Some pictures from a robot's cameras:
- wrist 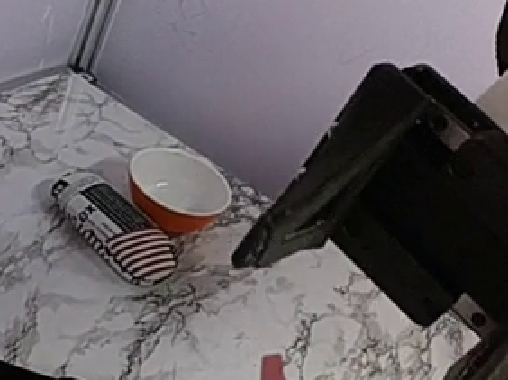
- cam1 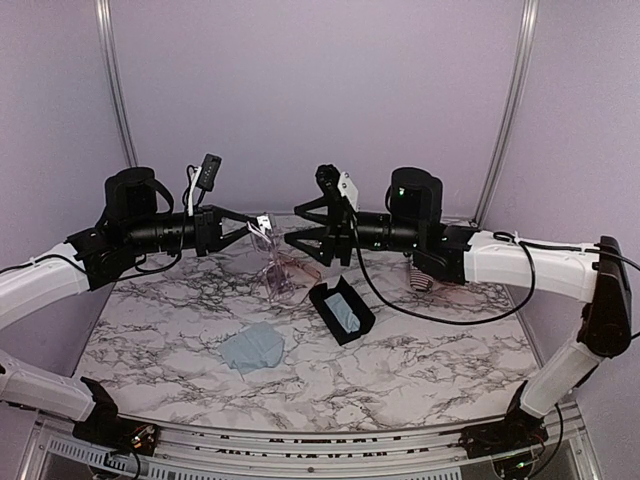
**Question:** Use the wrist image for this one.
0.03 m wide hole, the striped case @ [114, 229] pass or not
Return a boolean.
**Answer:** false

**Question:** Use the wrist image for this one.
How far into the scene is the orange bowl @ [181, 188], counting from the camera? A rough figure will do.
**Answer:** The depth is 0.70 m.

